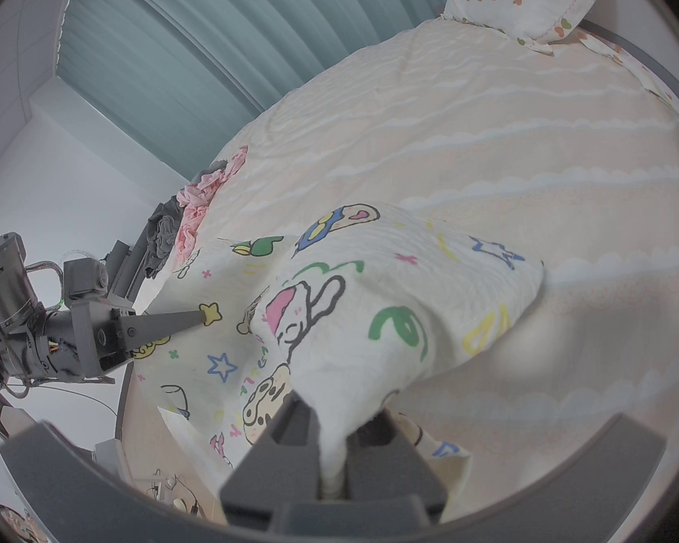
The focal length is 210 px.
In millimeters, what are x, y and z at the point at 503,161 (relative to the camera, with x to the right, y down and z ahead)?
(146, -93, 140)

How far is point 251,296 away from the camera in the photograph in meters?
0.165

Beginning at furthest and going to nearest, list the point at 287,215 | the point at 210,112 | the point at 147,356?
1. the point at 210,112
2. the point at 287,215
3. the point at 147,356

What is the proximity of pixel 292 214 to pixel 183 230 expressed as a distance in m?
0.515

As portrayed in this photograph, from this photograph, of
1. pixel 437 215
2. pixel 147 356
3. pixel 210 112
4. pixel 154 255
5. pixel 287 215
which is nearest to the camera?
pixel 147 356

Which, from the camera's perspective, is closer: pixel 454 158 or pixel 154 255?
pixel 454 158

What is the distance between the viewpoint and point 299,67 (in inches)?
37.46

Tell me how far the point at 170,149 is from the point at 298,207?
8.406ft

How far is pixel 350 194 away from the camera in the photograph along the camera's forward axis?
0.226 meters

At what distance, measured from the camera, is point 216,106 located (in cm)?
120.0

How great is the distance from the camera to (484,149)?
0.155 metres

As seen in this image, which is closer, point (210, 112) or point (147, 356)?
point (147, 356)

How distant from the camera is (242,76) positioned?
39.35 inches

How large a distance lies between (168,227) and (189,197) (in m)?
0.216

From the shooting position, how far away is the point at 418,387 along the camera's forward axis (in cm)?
11.7

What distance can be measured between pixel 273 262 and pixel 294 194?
15.9 centimetres

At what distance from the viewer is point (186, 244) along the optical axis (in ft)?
1.689

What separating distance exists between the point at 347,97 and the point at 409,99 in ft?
0.720

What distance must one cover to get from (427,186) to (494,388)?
165mm

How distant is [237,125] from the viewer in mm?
1379

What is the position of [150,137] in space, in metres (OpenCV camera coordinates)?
(-2.065, -1.441, 1.451)

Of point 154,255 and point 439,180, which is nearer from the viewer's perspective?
point 439,180

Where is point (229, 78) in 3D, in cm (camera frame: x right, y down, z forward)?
(-77.2, -137.0, 99.4)
